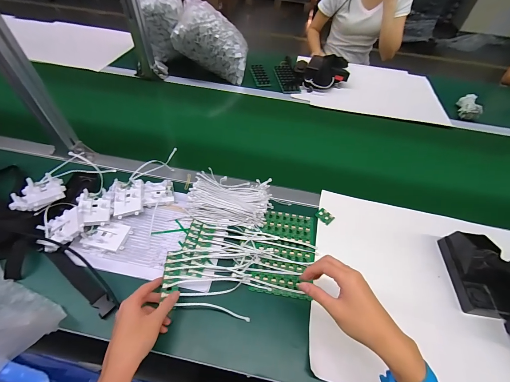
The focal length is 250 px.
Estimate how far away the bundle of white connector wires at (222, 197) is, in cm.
58.8
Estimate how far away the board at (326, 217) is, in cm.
59.3
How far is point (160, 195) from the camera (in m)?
0.564
